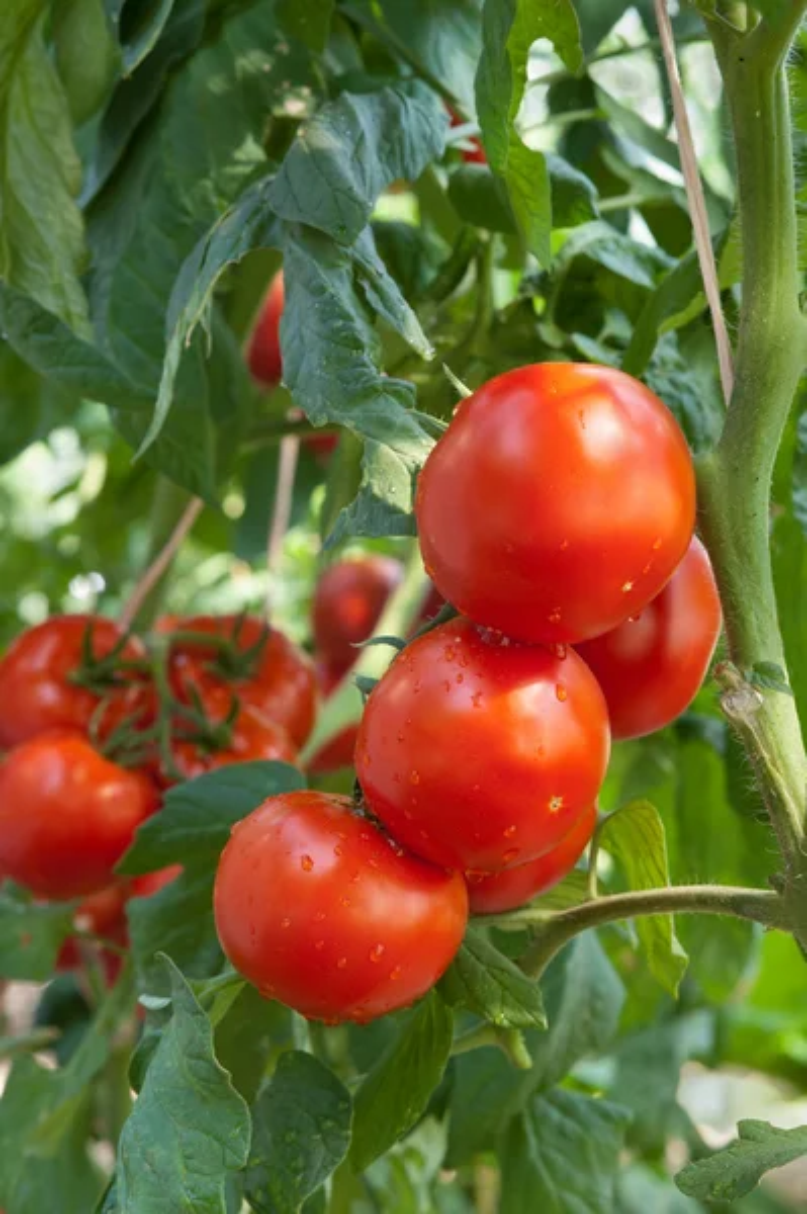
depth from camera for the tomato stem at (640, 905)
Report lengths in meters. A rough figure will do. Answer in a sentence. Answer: Looking through the camera, the tomato stem at (640, 905) is about 0.62 meters away.
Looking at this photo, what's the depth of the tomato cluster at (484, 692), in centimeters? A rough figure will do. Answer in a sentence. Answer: From the lens, the tomato cluster at (484, 692) is about 56 centimeters away.
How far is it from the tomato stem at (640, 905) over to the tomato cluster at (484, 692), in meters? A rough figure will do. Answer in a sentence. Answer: The tomato stem at (640, 905) and the tomato cluster at (484, 692) sit about 0.09 meters from each other.
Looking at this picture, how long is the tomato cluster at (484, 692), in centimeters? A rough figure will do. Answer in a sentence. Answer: End to end, the tomato cluster at (484, 692) spans about 18 centimeters.
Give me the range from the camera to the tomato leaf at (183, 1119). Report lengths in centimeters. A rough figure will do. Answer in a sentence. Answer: Measured from the camera, the tomato leaf at (183, 1119) is 56 centimeters away.
